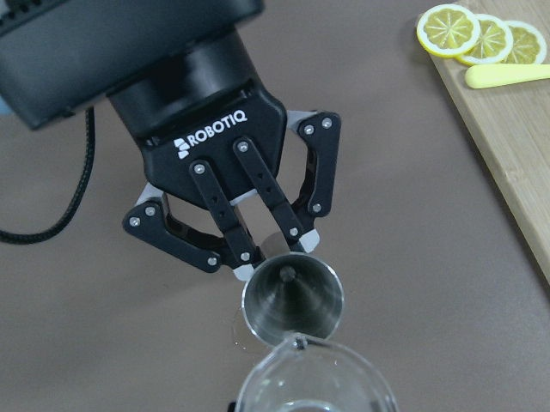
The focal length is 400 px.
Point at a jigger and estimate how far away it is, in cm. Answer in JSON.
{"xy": [293, 293], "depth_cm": 22.0}
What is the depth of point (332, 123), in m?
0.205
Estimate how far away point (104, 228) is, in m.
0.386
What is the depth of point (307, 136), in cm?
20.7
